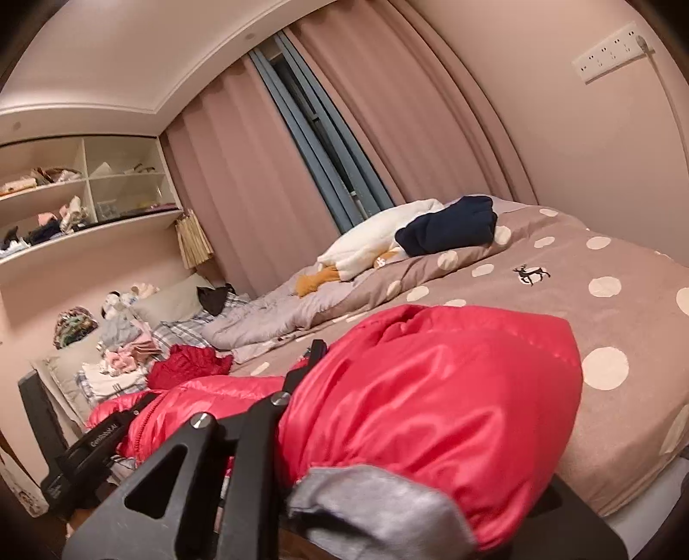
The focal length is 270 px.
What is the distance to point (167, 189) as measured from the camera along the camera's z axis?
180.1 cm

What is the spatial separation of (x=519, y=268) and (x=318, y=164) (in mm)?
1422

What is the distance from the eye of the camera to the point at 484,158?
4.436 feet

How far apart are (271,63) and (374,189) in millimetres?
1345

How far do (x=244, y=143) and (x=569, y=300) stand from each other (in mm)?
2050

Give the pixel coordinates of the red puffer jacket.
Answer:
(430, 409)

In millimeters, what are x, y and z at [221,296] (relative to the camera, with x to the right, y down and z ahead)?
(-847, 90, 1696)

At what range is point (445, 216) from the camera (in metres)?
0.801

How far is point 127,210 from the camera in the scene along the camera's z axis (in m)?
1.477

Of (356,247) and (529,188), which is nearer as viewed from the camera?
(356,247)

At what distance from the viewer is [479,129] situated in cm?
128.0

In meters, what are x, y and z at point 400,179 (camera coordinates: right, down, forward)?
(0.339, -0.629, 1.509)

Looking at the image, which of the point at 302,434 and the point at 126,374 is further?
the point at 126,374

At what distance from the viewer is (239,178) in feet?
5.803

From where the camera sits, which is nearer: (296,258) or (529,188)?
(529,188)

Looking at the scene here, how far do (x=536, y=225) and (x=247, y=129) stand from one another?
1900mm

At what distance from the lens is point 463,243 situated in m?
0.748

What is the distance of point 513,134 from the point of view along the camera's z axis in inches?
47.11
